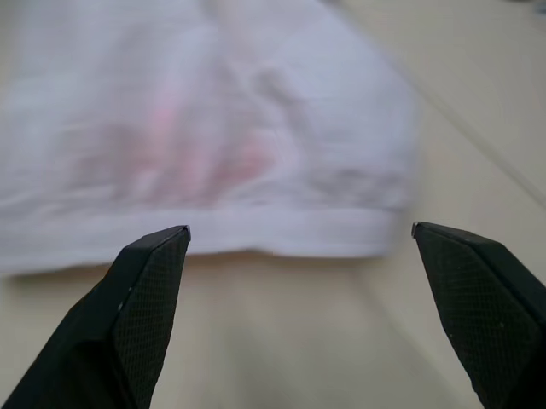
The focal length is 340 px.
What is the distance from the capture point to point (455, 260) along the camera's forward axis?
0.08 meters

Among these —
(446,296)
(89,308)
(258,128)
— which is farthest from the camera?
(258,128)

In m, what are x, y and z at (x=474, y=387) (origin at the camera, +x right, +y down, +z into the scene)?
(0.044, 0.040, 0.072)

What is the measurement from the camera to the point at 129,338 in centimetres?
6.1

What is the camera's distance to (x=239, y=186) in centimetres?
19.2

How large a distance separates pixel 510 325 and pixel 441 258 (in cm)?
2.6

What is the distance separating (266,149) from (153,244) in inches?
5.27

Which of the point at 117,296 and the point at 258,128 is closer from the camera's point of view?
the point at 117,296

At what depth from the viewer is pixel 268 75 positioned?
0.23 metres

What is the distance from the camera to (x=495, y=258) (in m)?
0.07

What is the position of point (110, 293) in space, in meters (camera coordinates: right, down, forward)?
(-0.029, 0.017, 0.062)

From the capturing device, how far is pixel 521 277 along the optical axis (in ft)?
0.21

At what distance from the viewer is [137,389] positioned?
64mm

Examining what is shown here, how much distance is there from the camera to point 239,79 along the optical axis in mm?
229

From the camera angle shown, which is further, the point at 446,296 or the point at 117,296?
the point at 446,296

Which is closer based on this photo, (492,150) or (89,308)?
(89,308)

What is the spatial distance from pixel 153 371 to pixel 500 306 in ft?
0.24

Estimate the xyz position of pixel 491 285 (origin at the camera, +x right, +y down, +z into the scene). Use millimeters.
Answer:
(44, 16, 67)

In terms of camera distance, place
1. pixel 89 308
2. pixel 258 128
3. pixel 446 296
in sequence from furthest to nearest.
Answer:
pixel 258 128 > pixel 446 296 > pixel 89 308

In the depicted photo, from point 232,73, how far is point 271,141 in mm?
64

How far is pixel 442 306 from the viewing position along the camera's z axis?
0.282ft
